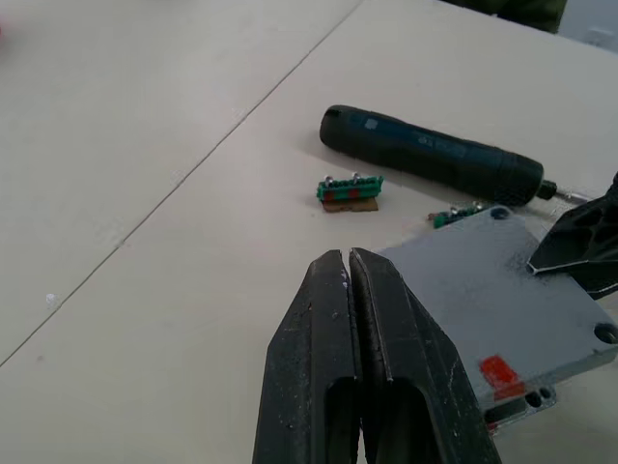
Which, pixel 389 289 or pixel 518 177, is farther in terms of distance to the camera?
pixel 518 177

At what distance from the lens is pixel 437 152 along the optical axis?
0.896ft

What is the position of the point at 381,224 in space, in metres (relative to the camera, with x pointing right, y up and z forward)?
(0.052, 0.004, 0.266)

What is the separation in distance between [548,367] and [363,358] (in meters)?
0.091

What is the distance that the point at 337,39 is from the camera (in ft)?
1.438

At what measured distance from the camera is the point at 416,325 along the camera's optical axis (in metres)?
0.067

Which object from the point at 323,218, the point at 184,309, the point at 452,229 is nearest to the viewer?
the point at 452,229

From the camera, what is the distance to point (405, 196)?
0.940ft

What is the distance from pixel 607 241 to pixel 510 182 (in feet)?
0.455

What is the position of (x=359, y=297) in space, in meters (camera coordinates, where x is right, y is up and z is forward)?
(0.010, -0.013, 0.076)

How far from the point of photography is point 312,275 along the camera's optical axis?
78 millimetres

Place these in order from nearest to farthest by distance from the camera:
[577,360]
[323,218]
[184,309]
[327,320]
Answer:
1. [327,320]
2. [577,360]
3. [184,309]
4. [323,218]

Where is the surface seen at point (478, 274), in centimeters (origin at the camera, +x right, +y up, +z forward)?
(6.7, -1.7, 14.8)

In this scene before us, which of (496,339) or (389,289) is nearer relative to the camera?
(389,289)

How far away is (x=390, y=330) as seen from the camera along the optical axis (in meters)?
0.064

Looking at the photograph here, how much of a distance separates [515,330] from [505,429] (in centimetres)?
8.0

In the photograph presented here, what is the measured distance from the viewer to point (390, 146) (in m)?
0.279

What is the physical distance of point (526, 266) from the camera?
0.482 ft

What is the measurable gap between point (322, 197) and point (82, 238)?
158 mm

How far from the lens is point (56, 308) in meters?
0.214

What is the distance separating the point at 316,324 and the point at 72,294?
20.3cm

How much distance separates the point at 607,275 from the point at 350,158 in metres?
0.196

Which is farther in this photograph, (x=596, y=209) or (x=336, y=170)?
(x=336, y=170)
